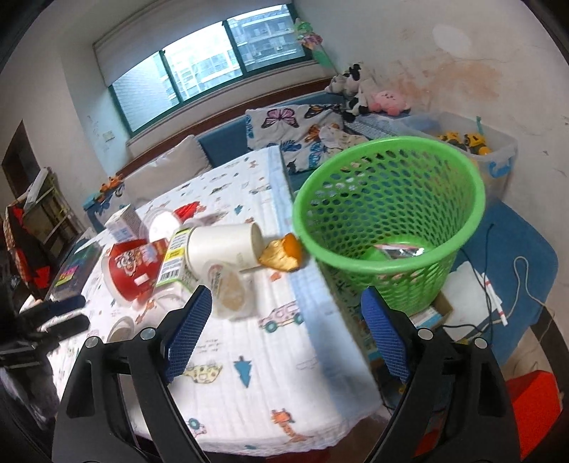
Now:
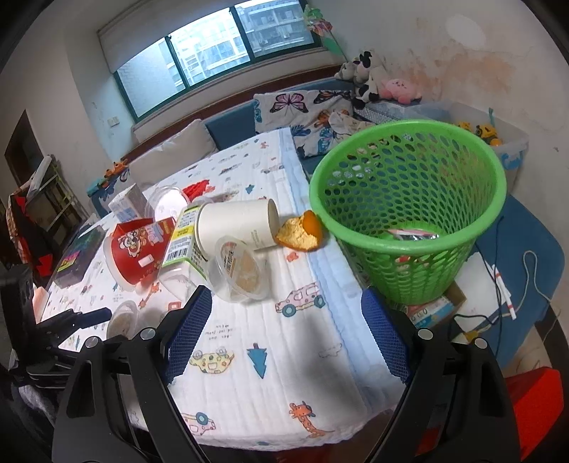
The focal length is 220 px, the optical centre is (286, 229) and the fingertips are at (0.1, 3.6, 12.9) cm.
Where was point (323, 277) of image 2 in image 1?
[302, 296]
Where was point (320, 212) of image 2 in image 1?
[302, 234]
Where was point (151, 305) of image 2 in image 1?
[147, 321]
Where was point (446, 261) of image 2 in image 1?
[425, 276]
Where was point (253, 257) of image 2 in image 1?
[238, 278]
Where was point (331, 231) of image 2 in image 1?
[311, 252]
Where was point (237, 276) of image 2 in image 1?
[224, 295]
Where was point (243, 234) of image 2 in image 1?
[229, 256]
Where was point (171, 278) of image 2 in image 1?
[165, 297]
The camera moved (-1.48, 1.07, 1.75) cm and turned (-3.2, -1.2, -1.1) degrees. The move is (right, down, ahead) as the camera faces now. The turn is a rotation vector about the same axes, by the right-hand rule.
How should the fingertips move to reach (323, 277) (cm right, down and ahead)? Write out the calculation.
Same point in image 1: (302, 296)
Lens distortion: small
With the camera's turn undone = (302, 296) rotated by (3.2, 1.2, 1.1) degrees = (305, 283)
Disparity in x = 305 - 323 = -18 px
Pixels from centre = 305 - 286 = 19 px
Depth = (focal length × move right - pixels from centre × move ahead) / disparity = (220 × (-1.48) - 19 × 1.75) / (-18) = (-325.6 - 33.25) / (-18) = -358.85 / (-18) = 19.9 cm
Right of the camera ≈ 3.4 cm
Down from the camera ≈ 4.5 cm
From the fingertips = (right, down, depth) - fingertips = (3.4, 4.5, 19.9) - (0.1, 3.6, 12.9) = (3.3, 0.9, 7.0) cm
Between the fingers? no
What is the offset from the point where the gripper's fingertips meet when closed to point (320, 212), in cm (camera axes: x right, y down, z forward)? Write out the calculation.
Same point in image 1: (302, 234)
Lens distortion: too large to triangulate
Depth ≈ 25.2 cm
Right of the camera = (x - centre x) × depth / focal length = (320 - 286) × 25.2 / 220 = 3.9 cm
Down from the camera = (y - centre y) × depth / focal length = (212 - 229) × 25.2 / 220 = -1.9 cm
From the fingertips = (right, down, depth) - fingertips = (3.9, -1.9, 25.2) - (0.1, 3.6, 12.9) = (3.8, -5.5, 12.3) cm
Between the fingers? no
